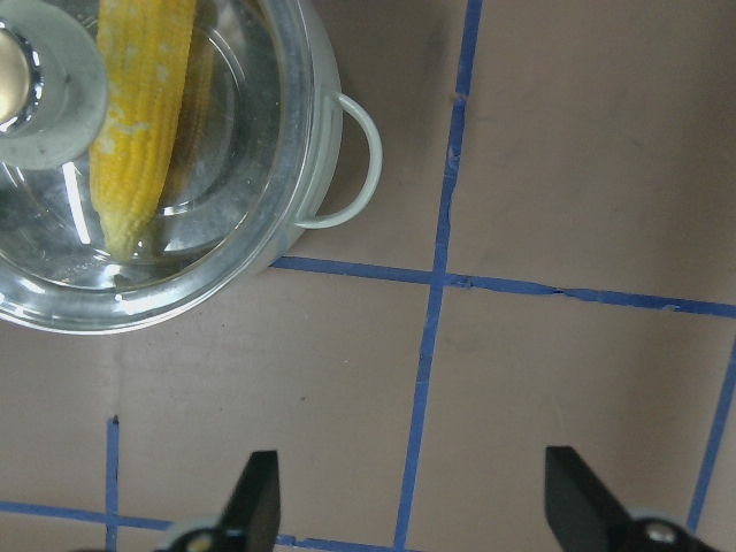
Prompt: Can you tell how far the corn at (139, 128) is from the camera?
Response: 301 millimetres

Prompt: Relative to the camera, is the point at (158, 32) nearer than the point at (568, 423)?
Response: Yep

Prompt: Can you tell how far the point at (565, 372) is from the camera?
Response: 416 millimetres

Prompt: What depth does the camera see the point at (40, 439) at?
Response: 441 millimetres

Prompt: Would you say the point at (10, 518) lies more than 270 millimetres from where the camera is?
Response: Yep

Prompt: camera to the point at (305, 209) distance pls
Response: 280 millimetres

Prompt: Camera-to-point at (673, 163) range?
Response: 384 millimetres

